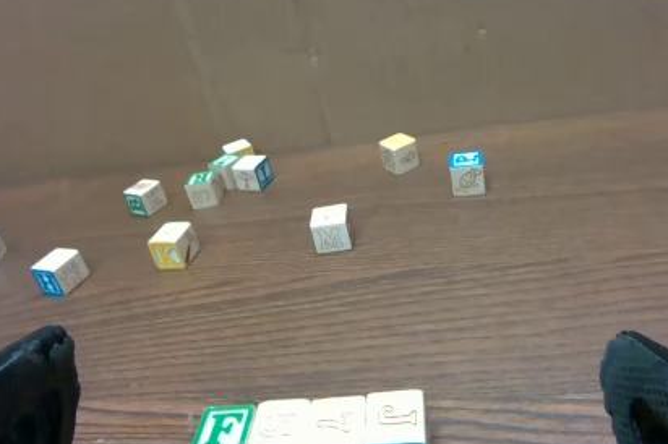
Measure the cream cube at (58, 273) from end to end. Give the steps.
True size ≈ 4.5 cm
Opposite edges: (39, 288), (80, 257)
Apparent size = √((80 − 39)² + (288 − 257)²) = 51 px
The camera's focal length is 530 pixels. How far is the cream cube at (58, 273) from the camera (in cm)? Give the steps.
Distance from the camera = focal length × true size / apparent size = 530 × 4.5 / 51 = 46.8 cm
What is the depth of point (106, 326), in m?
0.42
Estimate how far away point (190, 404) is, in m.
0.33
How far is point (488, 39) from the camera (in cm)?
57.2
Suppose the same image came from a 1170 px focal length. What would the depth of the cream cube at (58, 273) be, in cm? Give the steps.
Distance from the camera = focal length × true size / apparent size = 1170 × 4.5 / 51 = 103.2 cm
